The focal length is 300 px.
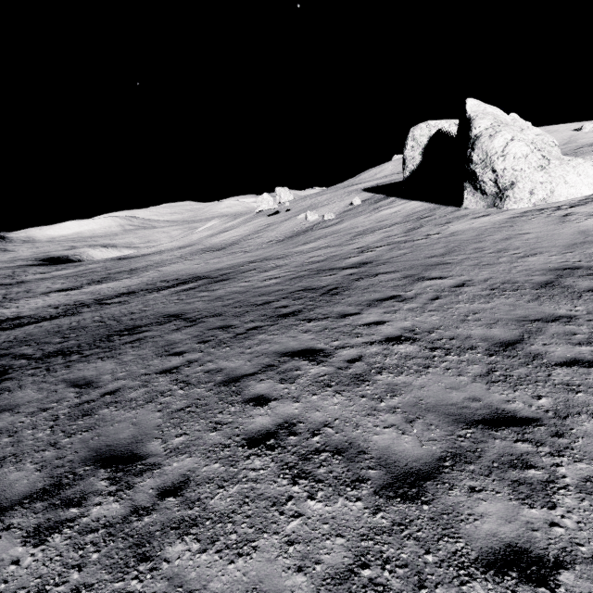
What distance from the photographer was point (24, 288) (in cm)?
4828

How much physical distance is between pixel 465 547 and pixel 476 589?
0.34 meters

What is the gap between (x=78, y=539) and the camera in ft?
11.6

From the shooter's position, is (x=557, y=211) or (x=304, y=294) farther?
(x=557, y=211)

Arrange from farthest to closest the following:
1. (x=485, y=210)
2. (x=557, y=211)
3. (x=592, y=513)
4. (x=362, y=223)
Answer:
(x=362, y=223) > (x=485, y=210) > (x=557, y=211) > (x=592, y=513)

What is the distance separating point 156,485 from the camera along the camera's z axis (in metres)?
4.12

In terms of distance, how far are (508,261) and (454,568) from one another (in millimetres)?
11236

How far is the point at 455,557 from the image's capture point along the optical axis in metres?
2.81

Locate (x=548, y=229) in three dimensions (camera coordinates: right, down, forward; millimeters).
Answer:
(11646, -3110, 13727)

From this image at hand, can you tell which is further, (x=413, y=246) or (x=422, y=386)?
(x=413, y=246)

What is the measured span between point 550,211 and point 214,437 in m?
20.0

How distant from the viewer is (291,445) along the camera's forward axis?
448 centimetres

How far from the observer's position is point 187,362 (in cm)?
800

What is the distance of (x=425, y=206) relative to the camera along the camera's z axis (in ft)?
86.8

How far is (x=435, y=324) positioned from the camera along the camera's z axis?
757 cm

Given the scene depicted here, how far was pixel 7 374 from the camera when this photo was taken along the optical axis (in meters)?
9.70

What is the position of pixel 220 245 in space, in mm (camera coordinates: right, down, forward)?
(-12794, -8607, 49625)

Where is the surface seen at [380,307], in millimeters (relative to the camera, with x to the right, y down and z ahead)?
(2636, 335, 9320)

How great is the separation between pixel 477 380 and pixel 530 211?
54.6 ft

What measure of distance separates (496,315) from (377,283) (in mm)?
4641

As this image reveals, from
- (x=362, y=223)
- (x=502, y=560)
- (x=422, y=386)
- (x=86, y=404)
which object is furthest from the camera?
(x=362, y=223)

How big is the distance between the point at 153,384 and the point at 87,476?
273cm

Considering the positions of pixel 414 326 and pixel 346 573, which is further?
pixel 414 326
